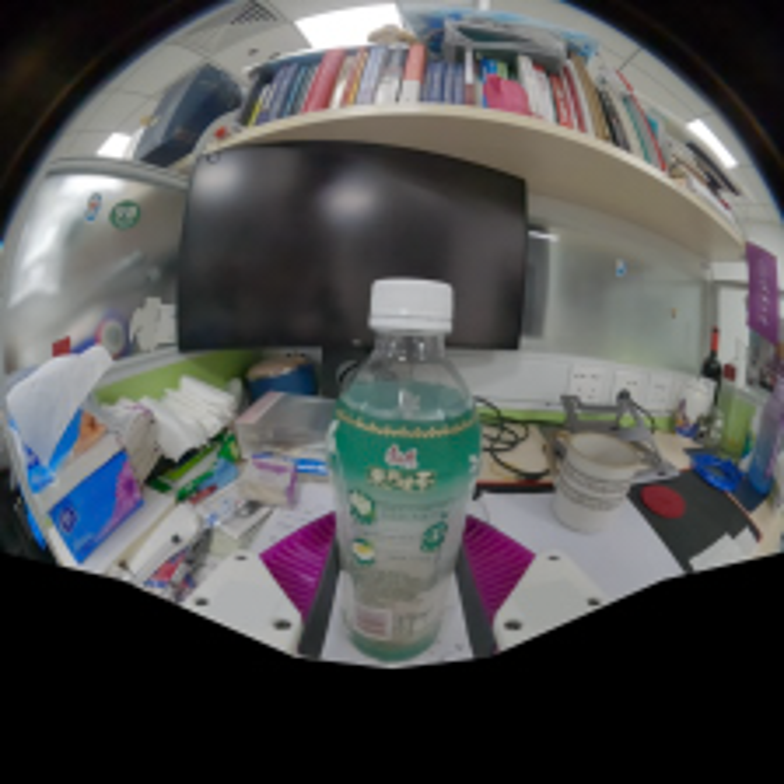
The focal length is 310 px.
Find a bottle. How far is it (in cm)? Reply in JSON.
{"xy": [404, 435], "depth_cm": 9.3}
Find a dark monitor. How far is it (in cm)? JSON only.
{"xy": [285, 243], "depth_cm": 37.3}
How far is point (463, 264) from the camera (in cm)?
43.2
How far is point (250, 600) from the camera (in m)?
0.070
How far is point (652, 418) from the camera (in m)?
0.434
